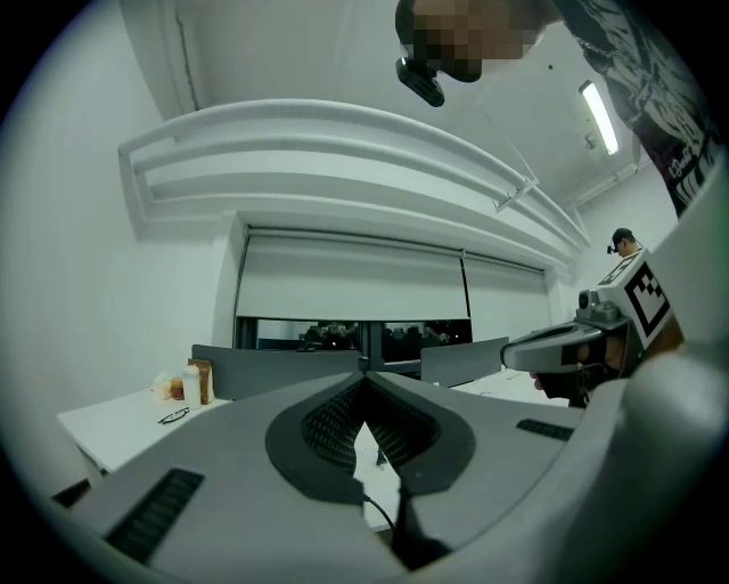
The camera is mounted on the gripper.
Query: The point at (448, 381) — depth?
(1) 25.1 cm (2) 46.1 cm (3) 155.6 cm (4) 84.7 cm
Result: 4
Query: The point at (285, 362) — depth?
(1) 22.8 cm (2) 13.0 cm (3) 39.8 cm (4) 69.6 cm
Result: 4
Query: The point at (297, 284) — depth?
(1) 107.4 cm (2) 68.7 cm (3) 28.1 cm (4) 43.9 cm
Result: 1
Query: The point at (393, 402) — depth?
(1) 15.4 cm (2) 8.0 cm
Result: 2
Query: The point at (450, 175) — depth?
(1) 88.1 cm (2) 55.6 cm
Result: 1
